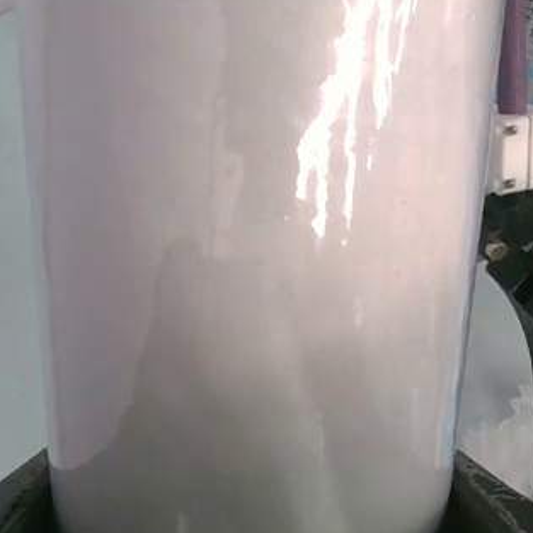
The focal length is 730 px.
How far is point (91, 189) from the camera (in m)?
0.082
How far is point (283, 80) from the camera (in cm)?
7.4
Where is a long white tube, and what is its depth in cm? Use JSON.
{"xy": [259, 84], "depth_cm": 7.4}
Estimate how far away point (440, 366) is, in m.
0.095
